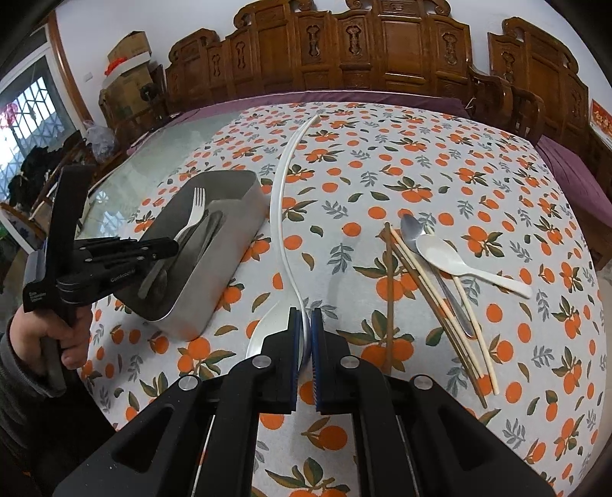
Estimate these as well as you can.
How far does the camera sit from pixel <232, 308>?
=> The depth is 22.6 centimeters.
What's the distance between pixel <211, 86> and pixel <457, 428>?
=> Around 185.9 centimeters.
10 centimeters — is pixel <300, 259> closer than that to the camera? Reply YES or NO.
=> NO
